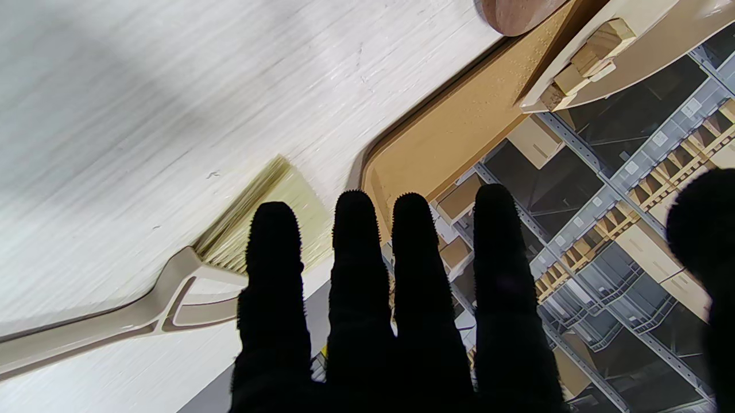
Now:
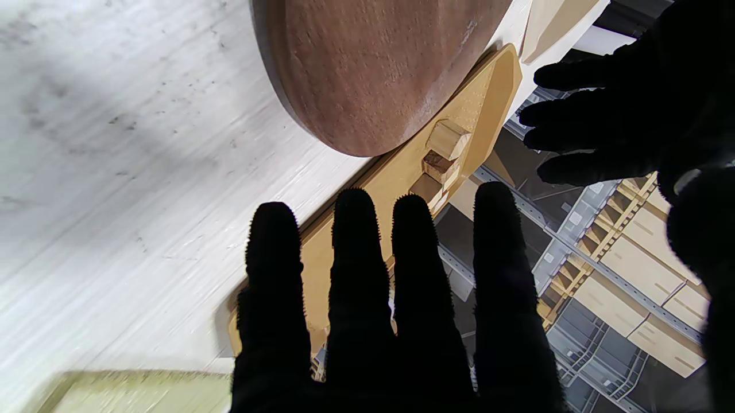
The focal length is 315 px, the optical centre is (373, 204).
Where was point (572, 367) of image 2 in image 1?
[602, 301]
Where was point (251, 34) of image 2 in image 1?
out of view
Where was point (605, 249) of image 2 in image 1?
[656, 200]
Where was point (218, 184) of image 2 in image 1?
[410, 22]
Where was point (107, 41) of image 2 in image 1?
out of view
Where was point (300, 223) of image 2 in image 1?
[430, 94]
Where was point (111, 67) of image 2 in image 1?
out of view
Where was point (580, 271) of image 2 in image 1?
[626, 218]
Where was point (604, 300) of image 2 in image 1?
[645, 247]
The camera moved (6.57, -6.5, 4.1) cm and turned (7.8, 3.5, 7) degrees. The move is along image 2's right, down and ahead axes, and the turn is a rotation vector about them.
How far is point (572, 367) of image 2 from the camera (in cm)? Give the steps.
Same point in image 1: (602, 301)
Lens distortion: small
Corrected for the turn = (602, 301) rotated by (-7.8, -3.5, -7) degrees = (596, 316)
Parallax in y = 316 - 367 = -51 px
Pixels from centre = 316 - 204 = 112 px
Depth = (focal length × move down - pixels from centre × move ahead) / parallax = (315 × (-6.5) - 112 × 4.1) / (-51) = (-2047.5 - 459.2) / (-51) = -2506.7 / (-51) = 49.2 cm
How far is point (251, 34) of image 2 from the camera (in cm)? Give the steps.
Same point in image 1: out of view, so can't triangulate
Estimated depth ≈ 11.1 cm
